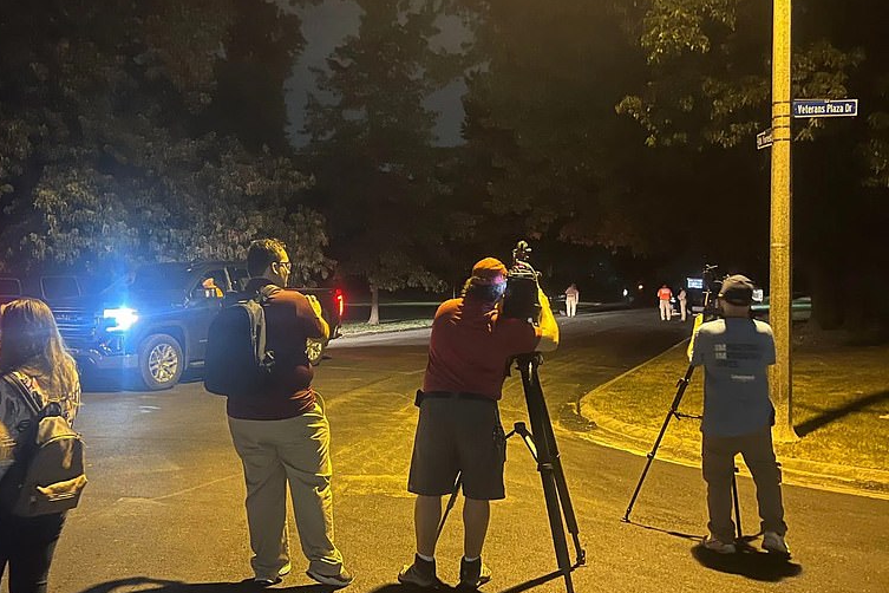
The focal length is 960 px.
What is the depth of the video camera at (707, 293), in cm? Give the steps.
Opposite edges: (707, 264), (700, 323)
Physical size ≈ 39.8 cm
Apparent size = √((707 - 700)² + (323 - 264)²) = 59 px
Depth = focal length · physical size / apparent size = 960 · 39.8 / 59 = 647.6 cm
